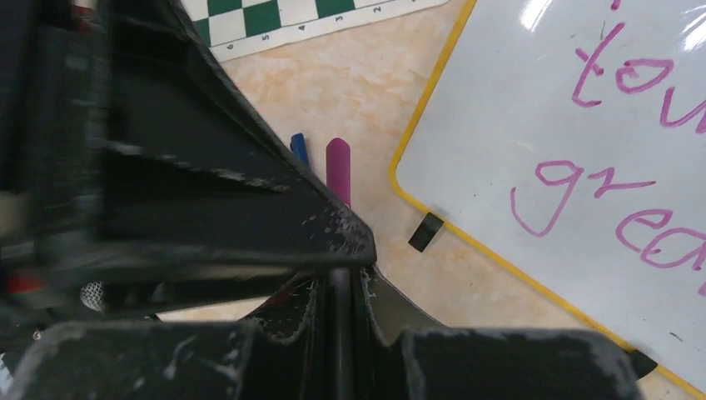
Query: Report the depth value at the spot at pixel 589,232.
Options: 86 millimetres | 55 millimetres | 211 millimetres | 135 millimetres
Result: 211 millimetres
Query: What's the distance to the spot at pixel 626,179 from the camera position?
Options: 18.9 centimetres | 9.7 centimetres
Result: 18.9 centimetres
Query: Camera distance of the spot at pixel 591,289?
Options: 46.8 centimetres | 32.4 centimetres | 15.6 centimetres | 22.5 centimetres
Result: 22.5 centimetres
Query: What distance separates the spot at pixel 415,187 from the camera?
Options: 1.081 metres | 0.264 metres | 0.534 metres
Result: 0.264 metres
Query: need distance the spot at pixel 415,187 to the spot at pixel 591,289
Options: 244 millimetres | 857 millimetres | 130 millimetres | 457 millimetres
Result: 130 millimetres
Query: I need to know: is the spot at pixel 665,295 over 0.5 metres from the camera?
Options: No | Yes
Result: No
